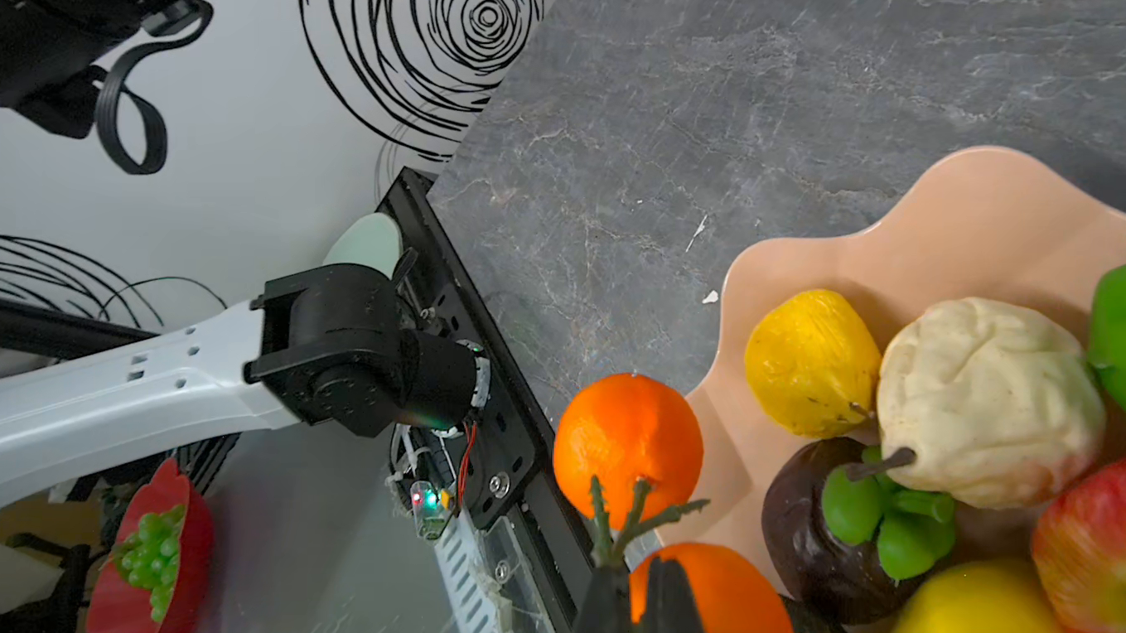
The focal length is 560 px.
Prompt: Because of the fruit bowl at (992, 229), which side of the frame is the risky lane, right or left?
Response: right

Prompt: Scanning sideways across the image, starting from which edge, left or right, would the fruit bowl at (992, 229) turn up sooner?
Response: right

